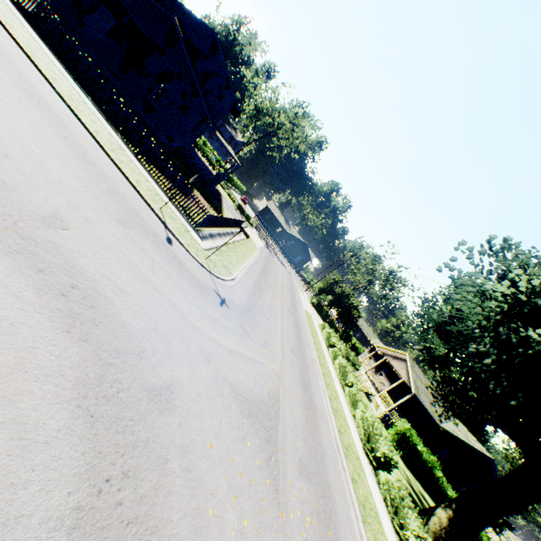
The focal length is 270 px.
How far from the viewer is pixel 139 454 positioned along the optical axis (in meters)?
4.27

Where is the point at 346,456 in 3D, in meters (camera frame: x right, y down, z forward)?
(3.36, 8.25, 12.03)

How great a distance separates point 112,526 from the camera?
11.1 feet

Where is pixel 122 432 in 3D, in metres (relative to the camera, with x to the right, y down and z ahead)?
(-2.33, 2.56, 4.27)

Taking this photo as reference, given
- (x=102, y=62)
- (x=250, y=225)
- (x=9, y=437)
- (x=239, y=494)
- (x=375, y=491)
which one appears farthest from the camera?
(x=250, y=225)

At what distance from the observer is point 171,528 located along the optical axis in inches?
156

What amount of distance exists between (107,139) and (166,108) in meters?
9.77

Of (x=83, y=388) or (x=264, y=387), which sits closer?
(x=83, y=388)

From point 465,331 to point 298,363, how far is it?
431 inches

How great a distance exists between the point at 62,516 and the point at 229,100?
109 feet

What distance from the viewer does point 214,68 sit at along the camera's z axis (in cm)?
2750

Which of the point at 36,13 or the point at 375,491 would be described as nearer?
the point at 375,491

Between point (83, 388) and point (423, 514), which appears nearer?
point (83, 388)

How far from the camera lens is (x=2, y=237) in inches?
186

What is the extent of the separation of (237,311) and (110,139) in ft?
32.4

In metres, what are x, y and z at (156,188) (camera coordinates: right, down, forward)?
(-5.79, -4.15, 13.77)

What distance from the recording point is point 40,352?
3.99 meters

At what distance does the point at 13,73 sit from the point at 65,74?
5391 millimetres

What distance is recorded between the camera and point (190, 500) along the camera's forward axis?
450 centimetres

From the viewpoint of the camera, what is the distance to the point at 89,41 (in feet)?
58.1

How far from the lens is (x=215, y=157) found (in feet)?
198

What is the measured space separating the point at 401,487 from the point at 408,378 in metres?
18.6

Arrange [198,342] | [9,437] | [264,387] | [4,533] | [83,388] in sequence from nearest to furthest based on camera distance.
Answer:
[4,533]
[9,437]
[83,388]
[198,342]
[264,387]
